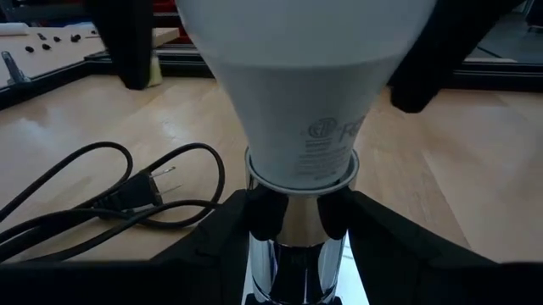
Operator: If depth is the z coordinate along the optical axis, pointing away from the lens, is the depth of the polished chrome socket stem seen at x=297, y=254 lower than that of the lightbulb seen at x=307, y=102?
A: no B: yes
Robot: A
Operator: If the photo is revealed on screen with an upward wipe, which of the lightbulb seen at x=307, y=102 or the polished chrome socket stem seen at x=297, y=254 shows up first?
A: the lightbulb B: the polished chrome socket stem
Robot: B
Operator: If you rotated this photo by 180 degrees, would the lightbulb seen at x=307, y=102 be the lower of the two, compared with the polished chrome socket stem seen at x=297, y=254?
A: yes B: no
Robot: A
